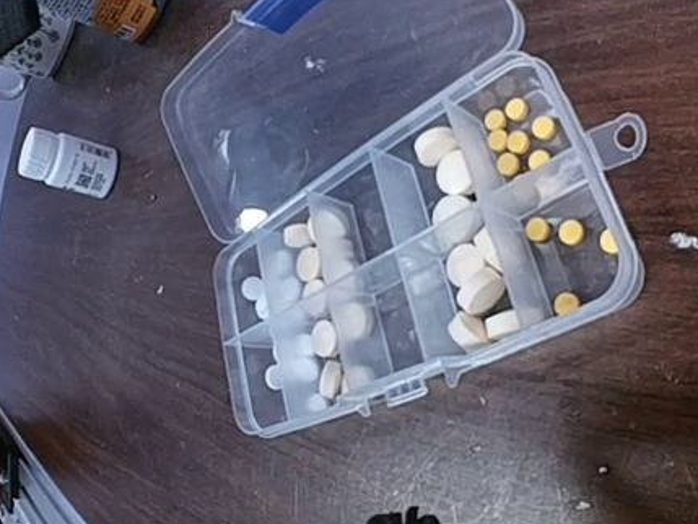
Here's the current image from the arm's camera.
(1) Is the gap between the camera and the pills at (x=466, y=270) smaller than 30 cm?
a. Yes
b. No
Solution: a
(2) Find the distance between the lid at (x=339, y=75) and the camera.
a. 10.3 cm
b. 5.7 cm
c. 3.1 cm
d. 18.8 cm
Solution: d
(3) what depth is point (x=695, y=21) at
a. 6.7 cm
b. 16.4 cm
c. 25.7 cm
d. 10.5 cm
Solution: d
(4) In this photo, does point (x=488, y=15) lie less than 6 cm from the point the shot was taken from?
a. Yes
b. No
Solution: b
(5) Depth estimate for point (x=584, y=379), please.
a. 11.5 cm
b. 25.1 cm
Solution: a
(6) In this picture, how far from the camera is point (x=69, y=253)?
a. 16.8 cm
b. 36.6 cm
c. 11.4 cm
d. 24.8 cm
Solution: b
(7) I'd like the distance from the camera to point (x=417, y=194).
a. 14.6 cm
b. 8.2 cm
c. 26.0 cm
Solution: a
(8) Depth of point (x=490, y=113) from the viewer?
a. 7.4 cm
b. 13.5 cm
Solution: b
